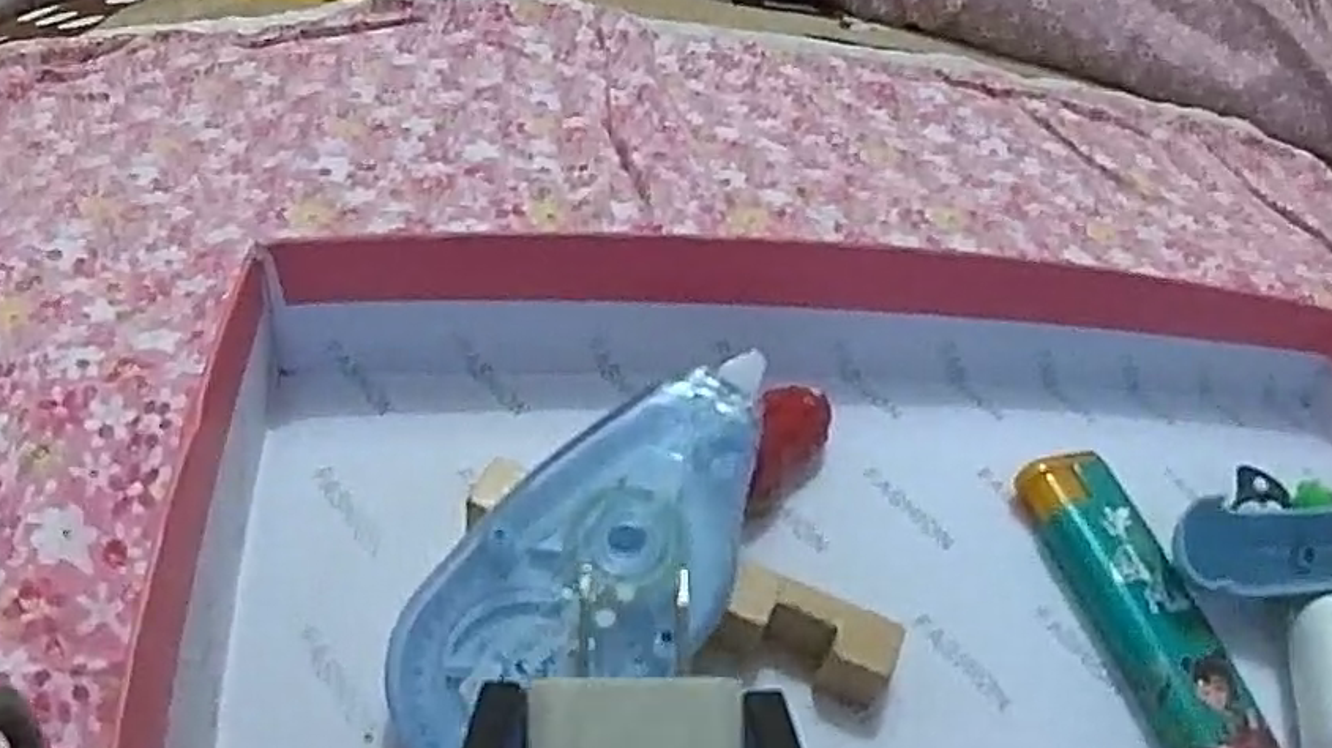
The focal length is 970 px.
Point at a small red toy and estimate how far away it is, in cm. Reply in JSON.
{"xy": [789, 433], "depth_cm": 18.2}
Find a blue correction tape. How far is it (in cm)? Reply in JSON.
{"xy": [568, 559], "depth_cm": 14.3}
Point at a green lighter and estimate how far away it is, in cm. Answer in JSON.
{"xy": [1144, 638], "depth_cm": 15.9}
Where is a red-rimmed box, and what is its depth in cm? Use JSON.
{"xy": [198, 464], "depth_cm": 14.1}
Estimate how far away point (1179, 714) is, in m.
0.150
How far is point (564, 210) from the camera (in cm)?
26.9
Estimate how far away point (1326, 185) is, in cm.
40.2
